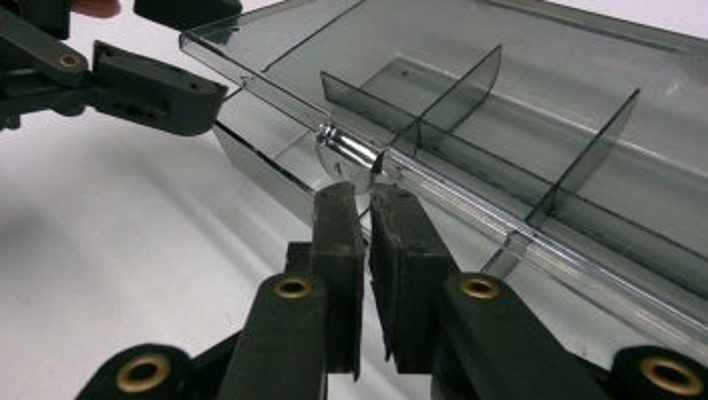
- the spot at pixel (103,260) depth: 197 mm
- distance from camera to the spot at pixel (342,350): 74 mm
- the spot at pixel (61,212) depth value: 221 mm
